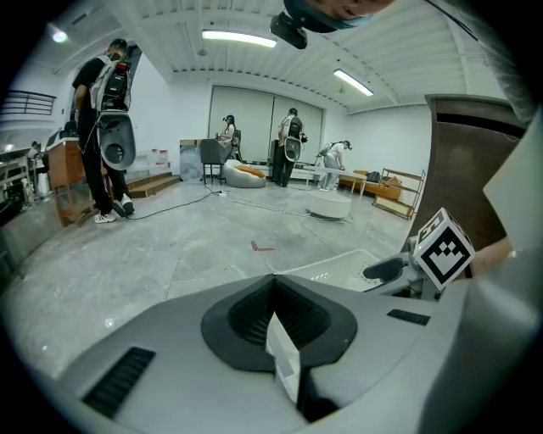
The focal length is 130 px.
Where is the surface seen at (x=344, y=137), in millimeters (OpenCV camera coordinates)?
(2414, -2565, 3617)

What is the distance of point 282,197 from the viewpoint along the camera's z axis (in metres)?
1.73

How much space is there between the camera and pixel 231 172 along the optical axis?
2.17m

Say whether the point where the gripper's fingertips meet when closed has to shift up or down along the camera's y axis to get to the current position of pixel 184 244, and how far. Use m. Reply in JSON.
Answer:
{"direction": "down", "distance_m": 0.104}

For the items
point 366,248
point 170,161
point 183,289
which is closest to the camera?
point 183,289

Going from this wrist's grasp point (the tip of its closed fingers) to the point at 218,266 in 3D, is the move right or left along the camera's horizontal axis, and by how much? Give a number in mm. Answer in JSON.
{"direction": "left", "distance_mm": 233}

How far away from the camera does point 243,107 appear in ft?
9.22

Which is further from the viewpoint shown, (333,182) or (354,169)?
(354,169)

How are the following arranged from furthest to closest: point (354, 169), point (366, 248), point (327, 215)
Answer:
1. point (354, 169)
2. point (327, 215)
3. point (366, 248)

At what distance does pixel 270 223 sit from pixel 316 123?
160.26 inches

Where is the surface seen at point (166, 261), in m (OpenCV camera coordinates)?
(-0.458, 0.208, 0.446)

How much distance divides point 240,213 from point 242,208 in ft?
0.35

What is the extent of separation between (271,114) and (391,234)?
12.568ft

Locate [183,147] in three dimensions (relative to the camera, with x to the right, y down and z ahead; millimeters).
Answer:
(-2022, -1510, 2404)

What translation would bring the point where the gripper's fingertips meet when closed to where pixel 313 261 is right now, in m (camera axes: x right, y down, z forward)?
(0.198, 0.185, 0.492)

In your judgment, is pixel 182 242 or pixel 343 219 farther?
pixel 343 219

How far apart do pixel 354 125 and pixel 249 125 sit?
3.56 m

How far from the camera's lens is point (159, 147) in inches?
96.56

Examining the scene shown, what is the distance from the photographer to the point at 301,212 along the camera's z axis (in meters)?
1.24

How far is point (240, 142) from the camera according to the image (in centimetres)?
320.3

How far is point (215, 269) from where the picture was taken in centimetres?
47.4

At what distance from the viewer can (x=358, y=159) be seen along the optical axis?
3.69 m

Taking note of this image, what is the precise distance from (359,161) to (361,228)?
3.87 metres

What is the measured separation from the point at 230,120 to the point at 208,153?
1605 mm

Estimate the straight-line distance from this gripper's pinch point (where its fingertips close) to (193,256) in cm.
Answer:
56.2

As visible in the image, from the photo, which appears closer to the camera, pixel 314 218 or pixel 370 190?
pixel 314 218

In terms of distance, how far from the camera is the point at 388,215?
165.3cm
